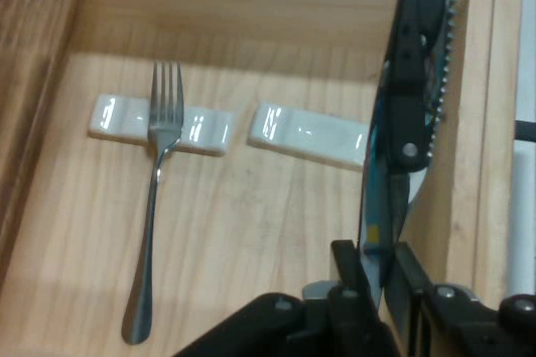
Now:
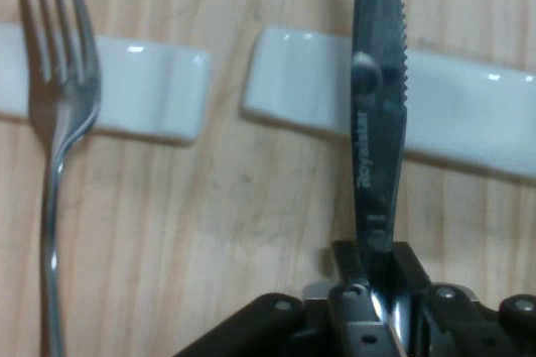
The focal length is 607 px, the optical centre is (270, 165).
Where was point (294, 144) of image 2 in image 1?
[272, 157]
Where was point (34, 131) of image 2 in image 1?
[145, 148]
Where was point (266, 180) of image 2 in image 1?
[258, 172]
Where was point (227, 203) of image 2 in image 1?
[238, 183]
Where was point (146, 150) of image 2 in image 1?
[200, 158]
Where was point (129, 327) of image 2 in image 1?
[185, 243]
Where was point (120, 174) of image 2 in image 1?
[186, 169]
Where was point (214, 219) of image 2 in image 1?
[232, 190]
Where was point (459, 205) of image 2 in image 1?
[348, 184]
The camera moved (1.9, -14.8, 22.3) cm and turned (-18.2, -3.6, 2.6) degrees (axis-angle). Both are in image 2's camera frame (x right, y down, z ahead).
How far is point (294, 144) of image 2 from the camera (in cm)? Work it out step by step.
Match in image 1: (272, 157)
Lens distortion: small
Corrected for the turn = (272, 157) rotated by (18.2, 3.6, -2.6) degrees = (307, -45)
Parallax in y = -45 - 144 = -189 px
Pixels from centre = -45 - 165 = -210 px
Depth = (focal length * move down - pixels from centre * move ahead) / parallax = (607 * (-14.8) - (-210) * 22.3) / (-189) = (-8983.6 - (-4683)) / (-189) = -4300.6 / (-189) = 22.8 cm
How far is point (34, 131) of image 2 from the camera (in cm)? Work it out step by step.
Match in image 1: (145, 148)
Lens distortion: small
Corrected for the turn = (145, 148) rotated by (18.2, 3.6, -2.6) degrees = (173, -47)
Parallax in y = -47 - 131 = -178 px
Pixels from centre = -47 - 165 = -212 px
Depth = (focal length * move down - pixels from centre * move ahead) / parallax = (607 * (-14.8) - (-212) * 22.3) / (-178) = (-8983.6 - (-4727.6)) / (-178) = -4256 / (-178) = 23.9 cm
